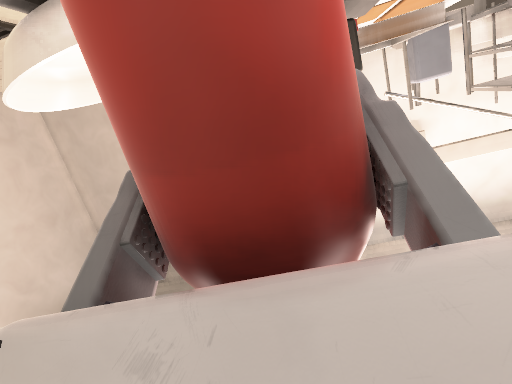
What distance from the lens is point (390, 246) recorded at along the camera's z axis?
429.4 centimetres

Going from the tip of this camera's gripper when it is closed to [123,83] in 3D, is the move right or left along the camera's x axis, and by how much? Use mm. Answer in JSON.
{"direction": "left", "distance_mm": 29}

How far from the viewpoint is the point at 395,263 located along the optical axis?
0.05 meters

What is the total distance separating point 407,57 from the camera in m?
2.37

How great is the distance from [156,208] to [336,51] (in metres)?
0.06

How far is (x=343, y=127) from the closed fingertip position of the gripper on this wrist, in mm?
77

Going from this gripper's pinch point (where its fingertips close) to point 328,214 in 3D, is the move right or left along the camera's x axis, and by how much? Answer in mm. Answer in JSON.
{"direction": "right", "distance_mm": 17}

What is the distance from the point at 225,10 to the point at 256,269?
55 millimetres

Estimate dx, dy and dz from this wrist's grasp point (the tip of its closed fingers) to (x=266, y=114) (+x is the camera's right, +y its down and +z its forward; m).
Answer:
(0.002, 0.021, -0.080)

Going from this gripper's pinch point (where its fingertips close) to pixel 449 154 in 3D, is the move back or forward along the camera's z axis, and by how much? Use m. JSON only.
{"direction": "forward", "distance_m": 2.836}

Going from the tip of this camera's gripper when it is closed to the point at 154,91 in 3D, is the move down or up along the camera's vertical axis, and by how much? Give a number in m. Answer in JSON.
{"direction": "down", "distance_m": 0.017}

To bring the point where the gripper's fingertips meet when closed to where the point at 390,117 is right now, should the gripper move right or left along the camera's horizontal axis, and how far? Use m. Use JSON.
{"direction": "right", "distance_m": 0.041}

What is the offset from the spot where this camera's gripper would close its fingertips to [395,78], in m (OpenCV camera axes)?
(1.740, -1.378, 3.563)

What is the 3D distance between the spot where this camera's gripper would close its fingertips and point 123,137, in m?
0.08

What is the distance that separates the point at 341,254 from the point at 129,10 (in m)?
0.07

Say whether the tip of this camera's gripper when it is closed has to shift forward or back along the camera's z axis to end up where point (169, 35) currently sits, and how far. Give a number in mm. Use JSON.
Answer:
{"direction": "back", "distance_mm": 85}

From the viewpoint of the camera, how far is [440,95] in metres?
3.71

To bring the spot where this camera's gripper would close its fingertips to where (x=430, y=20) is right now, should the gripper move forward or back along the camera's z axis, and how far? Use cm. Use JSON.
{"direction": "forward", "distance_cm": 77.4}

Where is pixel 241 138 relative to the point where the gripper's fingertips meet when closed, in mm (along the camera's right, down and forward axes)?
(-3, 26, -79)

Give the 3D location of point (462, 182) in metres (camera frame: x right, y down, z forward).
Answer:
(2.800, -0.129, 4.028)
